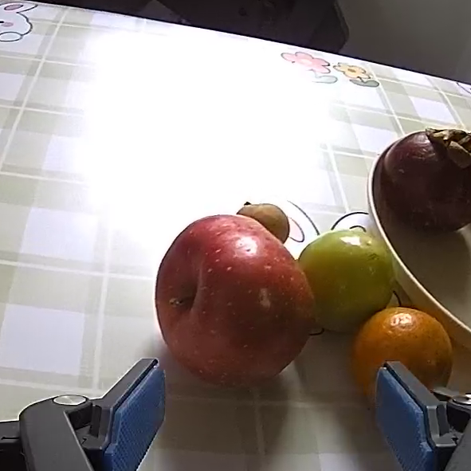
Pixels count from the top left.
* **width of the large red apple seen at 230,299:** 6cm
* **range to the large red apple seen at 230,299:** 21cm
